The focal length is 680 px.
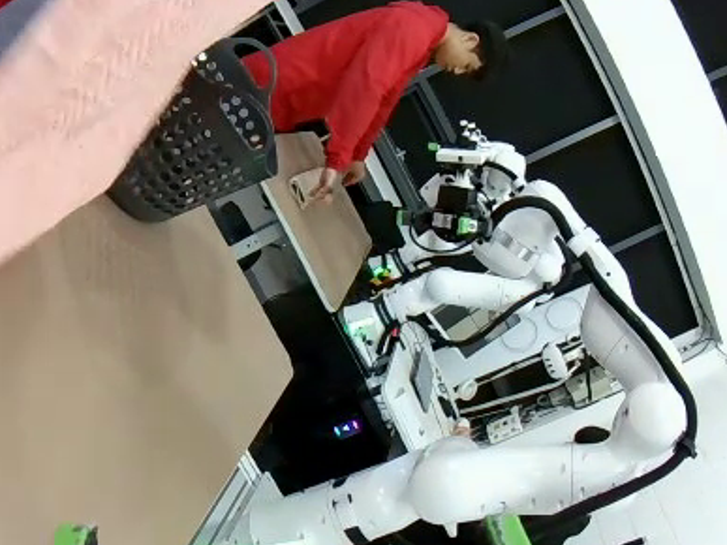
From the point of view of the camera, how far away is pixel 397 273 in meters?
2.775

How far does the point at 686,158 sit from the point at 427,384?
2.947 metres

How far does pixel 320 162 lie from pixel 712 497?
270.0 cm

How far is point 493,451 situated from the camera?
98.5cm

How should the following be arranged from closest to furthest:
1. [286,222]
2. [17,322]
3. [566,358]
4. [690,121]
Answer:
[17,322] → [286,222] → [566,358] → [690,121]

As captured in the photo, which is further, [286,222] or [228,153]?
[286,222]

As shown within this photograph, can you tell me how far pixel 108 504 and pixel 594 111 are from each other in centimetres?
468.7

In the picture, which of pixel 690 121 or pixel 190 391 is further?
pixel 690 121

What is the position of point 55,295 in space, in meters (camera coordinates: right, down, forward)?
(-0.324, 0.020, 0.669)

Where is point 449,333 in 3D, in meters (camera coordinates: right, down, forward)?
(0.417, 0.288, 3.255)

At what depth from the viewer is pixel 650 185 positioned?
4.712 metres

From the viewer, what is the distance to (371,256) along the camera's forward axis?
296.5 cm

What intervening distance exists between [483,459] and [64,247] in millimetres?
655

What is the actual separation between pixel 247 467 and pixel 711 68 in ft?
14.396

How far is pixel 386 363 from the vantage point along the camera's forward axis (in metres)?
2.263

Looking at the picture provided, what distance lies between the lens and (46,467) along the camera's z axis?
1.784 ft

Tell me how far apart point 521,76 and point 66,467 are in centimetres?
459.0

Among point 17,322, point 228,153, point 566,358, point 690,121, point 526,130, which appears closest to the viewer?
point 17,322

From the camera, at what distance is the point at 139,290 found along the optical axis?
0.843m

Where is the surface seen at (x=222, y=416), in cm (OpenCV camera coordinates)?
(-19.0, 19.4, 89.4)

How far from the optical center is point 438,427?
249.8cm

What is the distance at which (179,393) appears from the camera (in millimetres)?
816

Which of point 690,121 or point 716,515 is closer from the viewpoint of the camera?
point 716,515
